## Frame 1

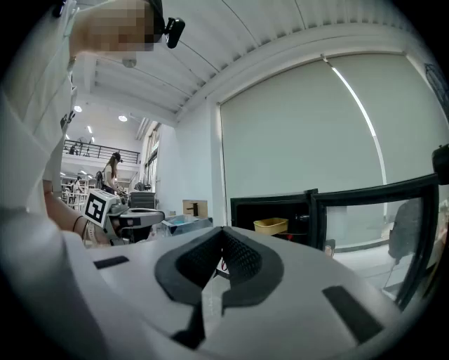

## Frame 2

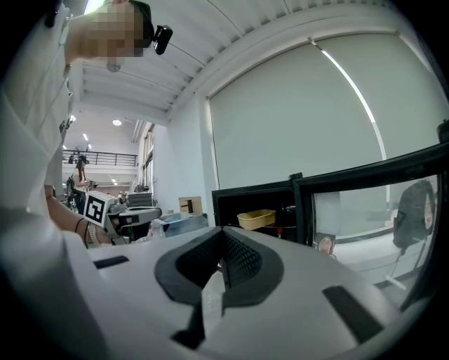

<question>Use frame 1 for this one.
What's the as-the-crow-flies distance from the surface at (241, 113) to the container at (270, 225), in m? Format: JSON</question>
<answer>{"estimate_m": 1.45}</answer>
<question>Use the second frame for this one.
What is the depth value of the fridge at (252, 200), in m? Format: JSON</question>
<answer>{"estimate_m": 0.51}</answer>
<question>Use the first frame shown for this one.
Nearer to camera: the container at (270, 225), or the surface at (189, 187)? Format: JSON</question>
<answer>{"estimate": "container at (270, 225)"}</answer>
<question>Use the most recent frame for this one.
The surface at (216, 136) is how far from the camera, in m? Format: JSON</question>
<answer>{"estimate_m": 1.43}</answer>
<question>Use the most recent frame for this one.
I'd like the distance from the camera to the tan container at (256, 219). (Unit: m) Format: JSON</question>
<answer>{"estimate_m": 0.39}</answer>
